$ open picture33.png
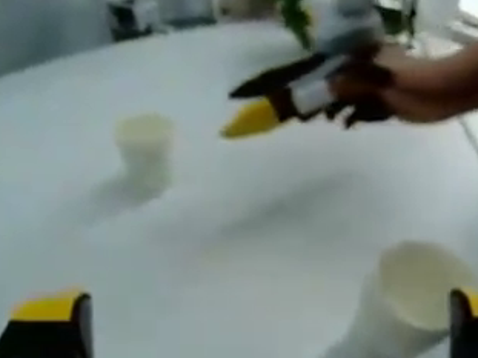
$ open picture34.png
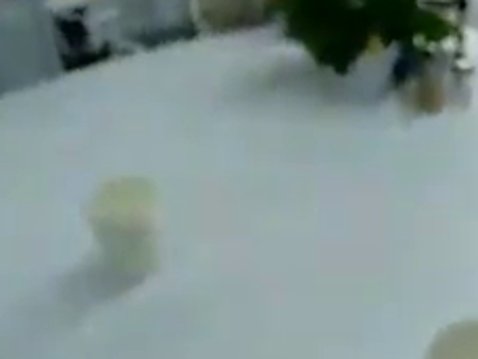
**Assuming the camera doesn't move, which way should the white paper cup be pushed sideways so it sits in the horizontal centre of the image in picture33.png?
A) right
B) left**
A

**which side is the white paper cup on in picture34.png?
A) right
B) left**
B

